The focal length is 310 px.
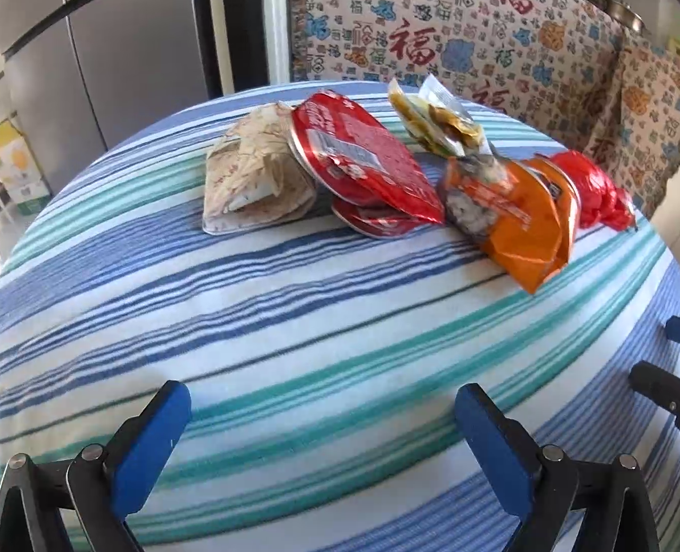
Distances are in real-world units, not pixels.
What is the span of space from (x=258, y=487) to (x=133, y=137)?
33.6 centimetres

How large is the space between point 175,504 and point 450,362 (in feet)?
0.40

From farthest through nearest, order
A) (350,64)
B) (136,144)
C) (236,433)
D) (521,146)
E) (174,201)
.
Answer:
1. (350,64)
2. (521,146)
3. (136,144)
4. (174,201)
5. (236,433)

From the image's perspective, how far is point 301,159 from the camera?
0.414 feet

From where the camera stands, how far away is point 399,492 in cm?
8.7

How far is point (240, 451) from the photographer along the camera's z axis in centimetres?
9.3

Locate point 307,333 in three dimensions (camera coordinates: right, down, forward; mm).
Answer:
(-14, 24, 126)

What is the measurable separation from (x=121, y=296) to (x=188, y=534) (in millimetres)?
117

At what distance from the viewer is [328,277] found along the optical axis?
146mm

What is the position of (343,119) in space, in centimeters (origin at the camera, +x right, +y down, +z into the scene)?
(0.3, -8.0, 14.3)

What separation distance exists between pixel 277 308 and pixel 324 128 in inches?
3.29

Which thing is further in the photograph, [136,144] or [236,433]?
[136,144]

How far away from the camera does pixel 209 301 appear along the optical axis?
5.24 inches

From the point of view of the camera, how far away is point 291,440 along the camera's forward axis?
9.8 centimetres

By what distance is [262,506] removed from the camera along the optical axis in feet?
0.27

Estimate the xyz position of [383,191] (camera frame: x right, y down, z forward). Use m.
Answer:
(0.017, -0.033, 0.118)

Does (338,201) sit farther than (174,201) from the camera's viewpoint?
No

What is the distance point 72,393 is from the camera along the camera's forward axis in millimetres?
95

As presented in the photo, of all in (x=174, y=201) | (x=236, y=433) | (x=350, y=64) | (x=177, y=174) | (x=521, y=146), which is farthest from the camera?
(x=350, y=64)

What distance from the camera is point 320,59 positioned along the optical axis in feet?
2.11

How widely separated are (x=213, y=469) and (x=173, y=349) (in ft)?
0.18

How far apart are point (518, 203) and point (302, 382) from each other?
13.8 centimetres

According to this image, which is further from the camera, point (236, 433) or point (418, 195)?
point (418, 195)
